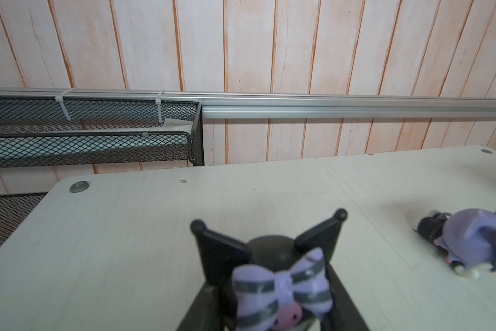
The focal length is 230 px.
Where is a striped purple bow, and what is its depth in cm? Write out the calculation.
Position in the image: (267, 290)
Endpoints: (237, 308), (329, 286)
Span in the image = sqrt((329 - 237)**2 + (308 - 286)**2) = 95 px
Real span ~ 2.7 cm
Depth = focal length * real span / span in the image = 230 * 2.7 / 95 = 6.5 cm
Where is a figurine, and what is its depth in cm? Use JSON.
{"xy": [483, 244], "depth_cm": 12.3}
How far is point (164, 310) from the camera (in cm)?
10.6
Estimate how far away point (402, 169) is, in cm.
23.7
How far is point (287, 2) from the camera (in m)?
0.332
